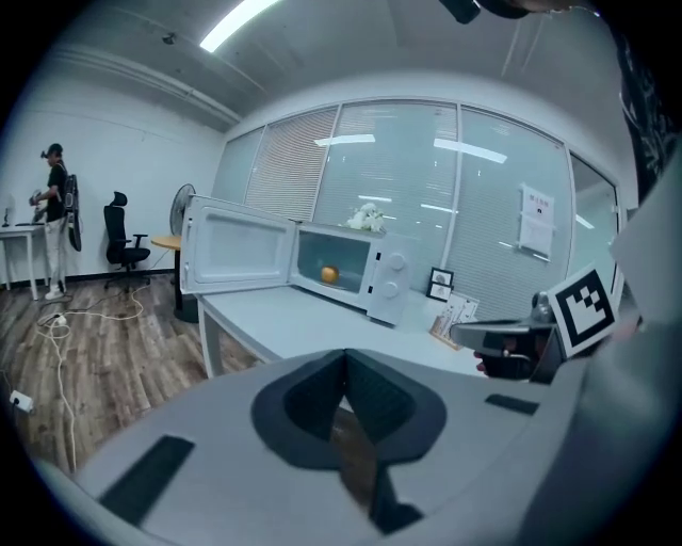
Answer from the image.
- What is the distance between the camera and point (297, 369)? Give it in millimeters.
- Estimated at 75 millimeters.
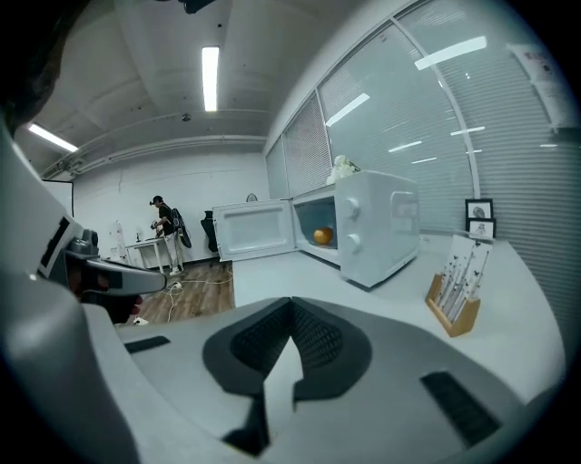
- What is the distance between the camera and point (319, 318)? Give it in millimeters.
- Estimated at 69 millimeters.
